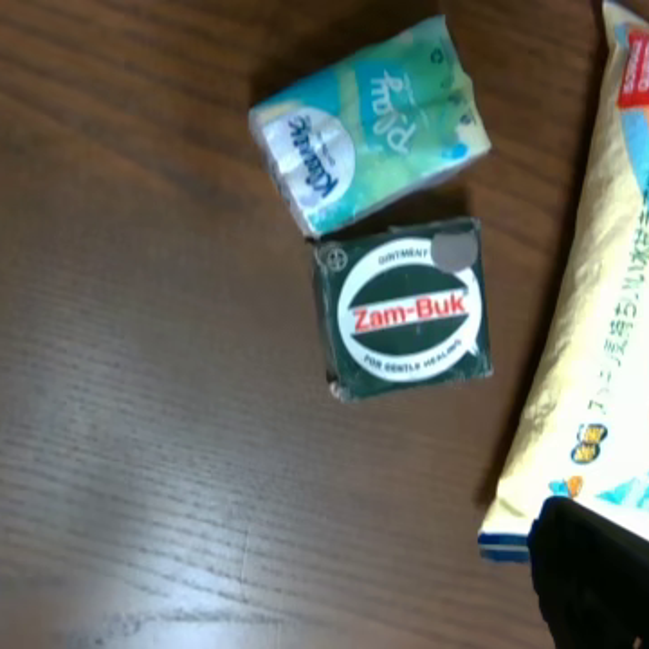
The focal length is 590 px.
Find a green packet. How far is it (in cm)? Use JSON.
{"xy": [370, 132], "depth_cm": 20.3}
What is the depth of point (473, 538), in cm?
27.2
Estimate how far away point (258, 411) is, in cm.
25.7
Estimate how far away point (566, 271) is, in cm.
23.1
